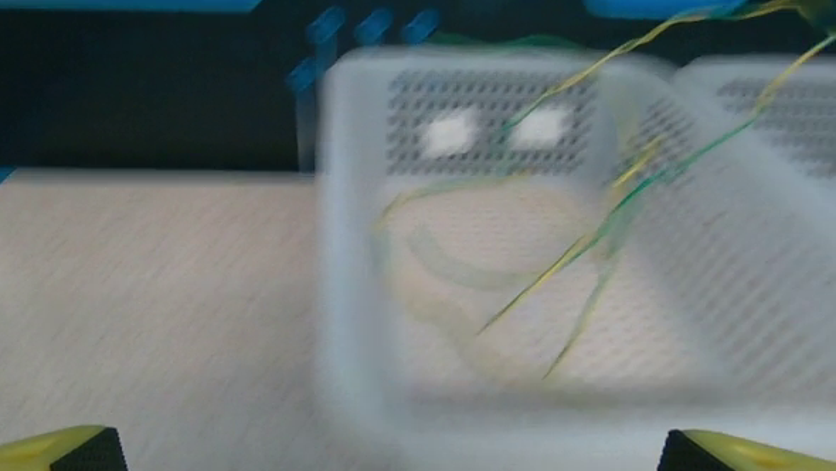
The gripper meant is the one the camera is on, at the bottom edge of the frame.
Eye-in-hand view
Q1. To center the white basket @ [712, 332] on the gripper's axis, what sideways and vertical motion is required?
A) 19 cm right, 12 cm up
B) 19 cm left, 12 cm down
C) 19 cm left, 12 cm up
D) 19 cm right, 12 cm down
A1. D

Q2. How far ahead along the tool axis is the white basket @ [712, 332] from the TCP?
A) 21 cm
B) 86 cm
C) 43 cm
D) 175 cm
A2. A

